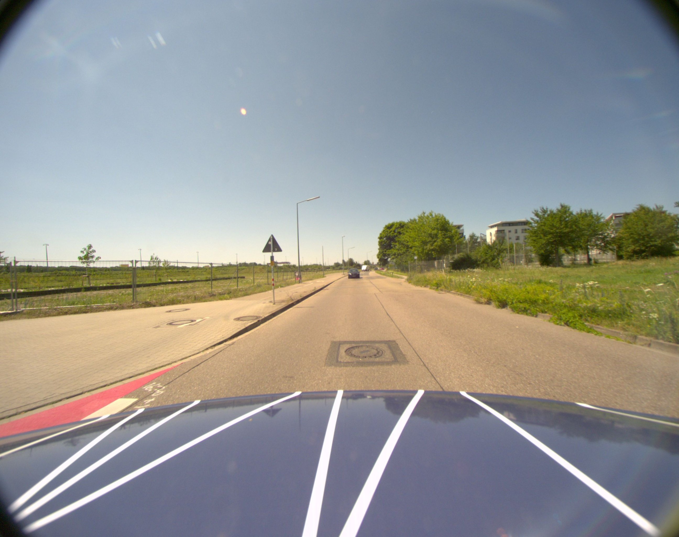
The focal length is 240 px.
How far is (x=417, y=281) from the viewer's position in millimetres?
18840

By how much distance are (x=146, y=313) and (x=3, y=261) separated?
36516mm

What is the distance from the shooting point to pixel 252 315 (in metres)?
8.11

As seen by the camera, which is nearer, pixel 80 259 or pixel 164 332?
pixel 164 332

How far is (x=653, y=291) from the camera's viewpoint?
9.86m

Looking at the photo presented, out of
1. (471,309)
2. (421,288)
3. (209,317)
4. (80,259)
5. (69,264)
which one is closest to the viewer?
(209,317)

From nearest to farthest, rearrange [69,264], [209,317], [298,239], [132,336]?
[132,336] → [209,317] → [69,264] → [298,239]

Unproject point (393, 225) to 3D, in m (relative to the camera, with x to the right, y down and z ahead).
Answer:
(14.94, -12.88, 67.16)

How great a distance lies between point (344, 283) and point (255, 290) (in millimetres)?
10442

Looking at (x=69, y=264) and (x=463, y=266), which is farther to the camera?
(x=463, y=266)

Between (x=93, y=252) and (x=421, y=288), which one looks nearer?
(x=421, y=288)

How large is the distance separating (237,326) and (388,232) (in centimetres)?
6198

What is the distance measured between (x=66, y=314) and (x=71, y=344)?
17.5 feet

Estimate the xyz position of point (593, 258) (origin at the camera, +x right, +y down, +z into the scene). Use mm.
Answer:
(52294, -2565, 49375)

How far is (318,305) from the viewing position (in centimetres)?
1102

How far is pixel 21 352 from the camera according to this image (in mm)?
5013

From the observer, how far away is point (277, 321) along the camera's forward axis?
7.77 metres

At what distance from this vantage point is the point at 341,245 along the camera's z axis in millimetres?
52584

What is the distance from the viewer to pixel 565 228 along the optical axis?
31.9 metres

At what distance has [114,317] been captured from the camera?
875cm

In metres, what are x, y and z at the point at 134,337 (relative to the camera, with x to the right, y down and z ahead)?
(-5.00, 1.61, 5.78)

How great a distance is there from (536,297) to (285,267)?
26.9 meters

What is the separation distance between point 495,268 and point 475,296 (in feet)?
58.9
